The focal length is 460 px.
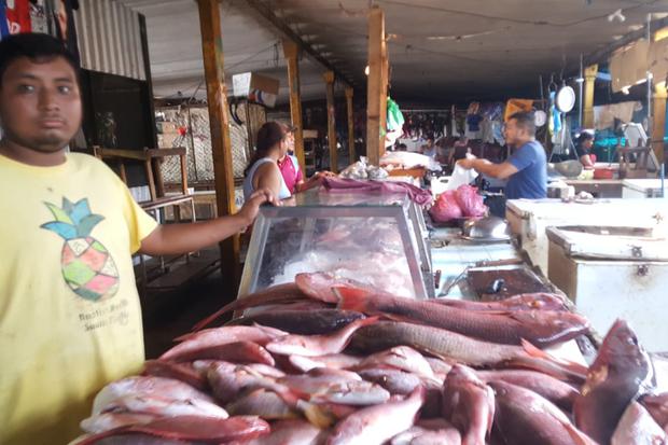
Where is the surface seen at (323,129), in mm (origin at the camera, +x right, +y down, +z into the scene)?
(-436, -3942, 19562)

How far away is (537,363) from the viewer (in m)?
1.43

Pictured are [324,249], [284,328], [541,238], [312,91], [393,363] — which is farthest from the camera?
[312,91]

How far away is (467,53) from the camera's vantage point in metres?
11.5

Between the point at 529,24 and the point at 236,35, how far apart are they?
5492 millimetres

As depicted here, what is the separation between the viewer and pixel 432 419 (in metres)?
1.17

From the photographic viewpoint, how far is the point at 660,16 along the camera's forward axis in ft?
27.2

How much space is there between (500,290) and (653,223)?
1777 millimetres

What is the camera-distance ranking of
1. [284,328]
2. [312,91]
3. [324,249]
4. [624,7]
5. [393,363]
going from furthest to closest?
[312,91] → [624,7] → [324,249] → [284,328] → [393,363]

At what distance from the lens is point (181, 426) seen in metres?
1.04

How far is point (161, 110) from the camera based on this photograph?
1390 cm

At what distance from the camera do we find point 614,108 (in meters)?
14.9

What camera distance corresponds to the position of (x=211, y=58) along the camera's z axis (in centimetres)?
577

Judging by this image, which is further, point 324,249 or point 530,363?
point 324,249

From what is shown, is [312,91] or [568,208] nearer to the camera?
[568,208]

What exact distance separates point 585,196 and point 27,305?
16.6ft

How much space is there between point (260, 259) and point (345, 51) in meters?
9.88

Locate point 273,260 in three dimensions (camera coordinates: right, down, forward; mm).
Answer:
(-340, 211, 2570)

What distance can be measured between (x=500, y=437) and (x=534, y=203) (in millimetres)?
3713

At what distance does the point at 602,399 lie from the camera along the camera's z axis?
1.21 m

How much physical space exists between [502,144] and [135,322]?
1786cm

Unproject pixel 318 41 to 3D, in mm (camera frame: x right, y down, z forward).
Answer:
(-346, -4008, 10180)

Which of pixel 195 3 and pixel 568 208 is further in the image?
pixel 195 3
